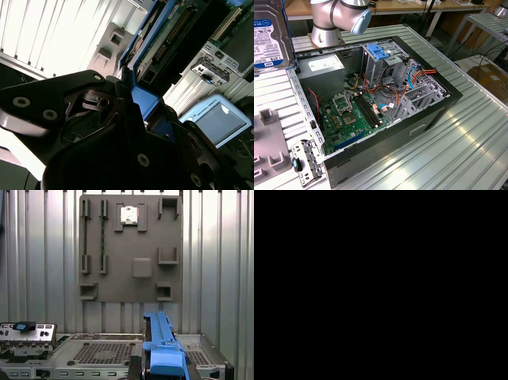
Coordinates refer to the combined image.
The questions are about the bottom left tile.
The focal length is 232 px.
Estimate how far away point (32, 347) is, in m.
0.357
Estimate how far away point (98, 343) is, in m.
0.413
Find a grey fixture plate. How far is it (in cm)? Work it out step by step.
Pixel: (131, 245)
Opposite edges: (130, 301), (131, 194)
Size in pixels = √((131 - 130)² + (301 - 194)²) = 107 px
Real size ≈ 21.6 cm
Distance from the camera = focal length · real size / size in pixels = 232 · 21.6 / 107 = 46.8 cm
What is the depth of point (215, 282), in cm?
47.9
